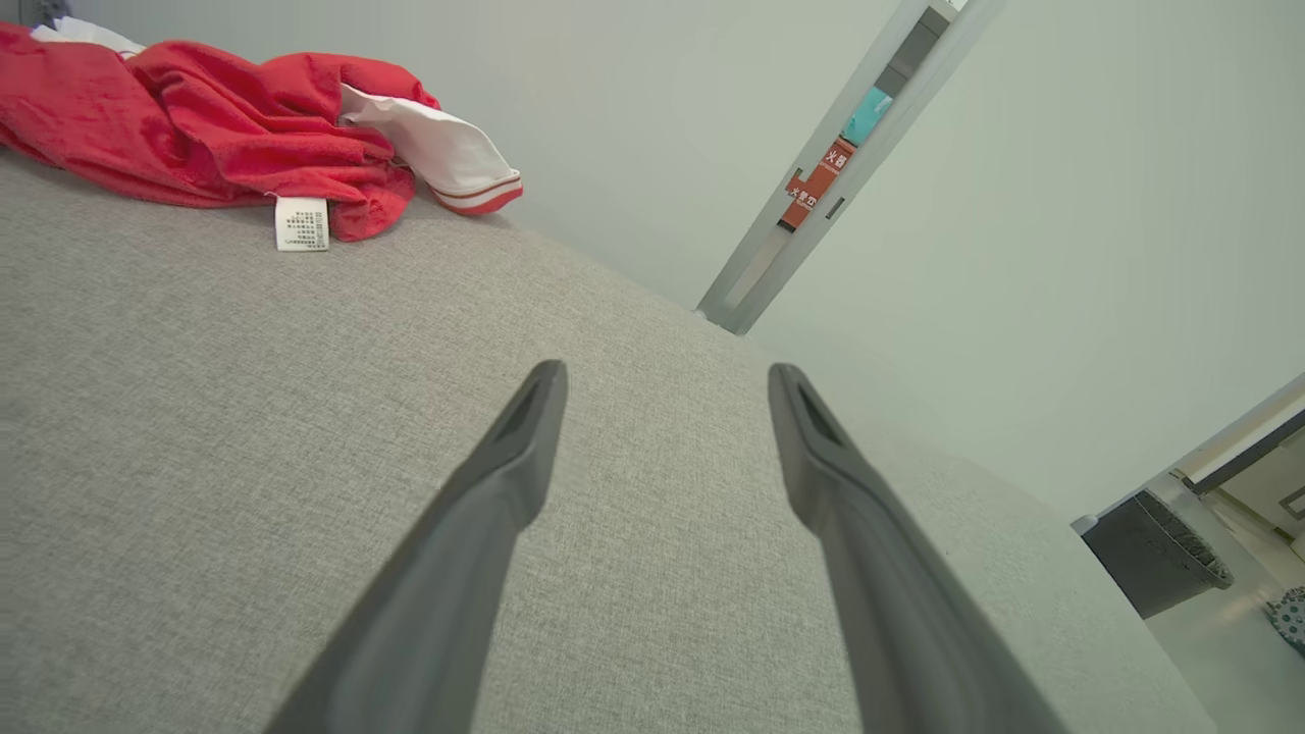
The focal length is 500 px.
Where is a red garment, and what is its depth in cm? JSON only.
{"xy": [192, 128], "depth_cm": 25.5}
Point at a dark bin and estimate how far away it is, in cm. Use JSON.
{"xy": [1162, 564], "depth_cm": 102.3}
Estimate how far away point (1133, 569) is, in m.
1.05
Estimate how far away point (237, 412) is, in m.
0.20
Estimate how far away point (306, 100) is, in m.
0.30
